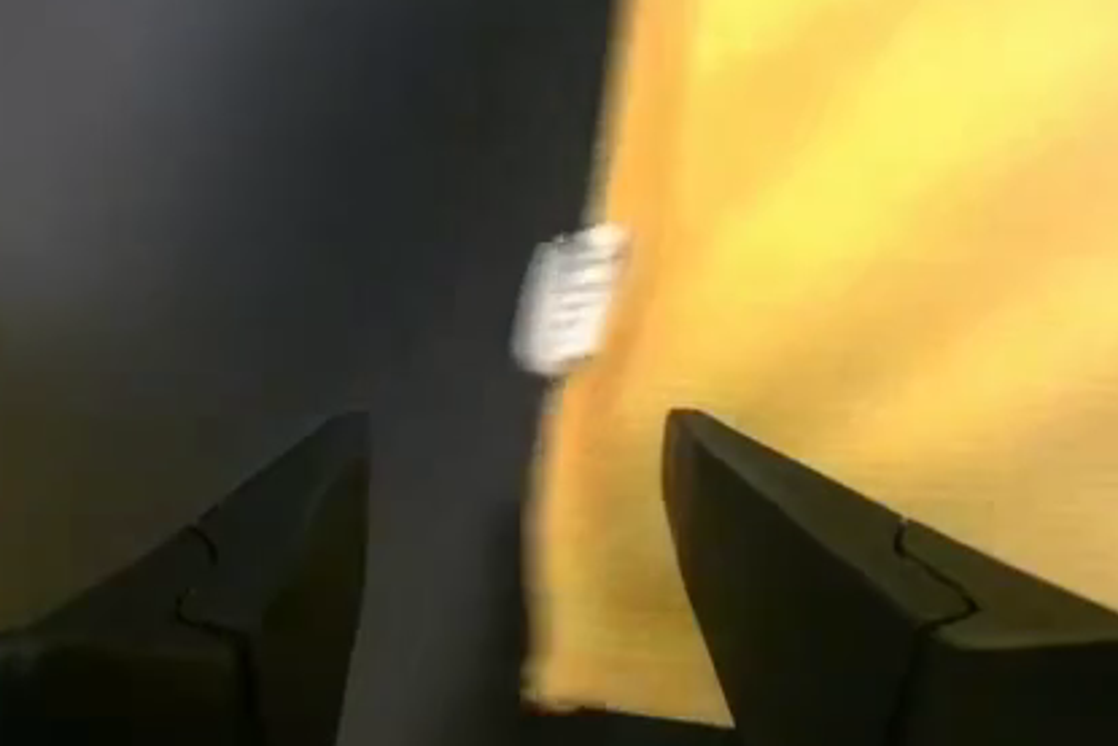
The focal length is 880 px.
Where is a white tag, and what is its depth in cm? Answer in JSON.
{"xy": [580, 259], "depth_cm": 13.7}
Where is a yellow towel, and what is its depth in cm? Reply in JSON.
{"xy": [952, 192], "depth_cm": 11.9}
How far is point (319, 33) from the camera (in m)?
0.172
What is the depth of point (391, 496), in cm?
13.8
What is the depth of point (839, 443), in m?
0.115
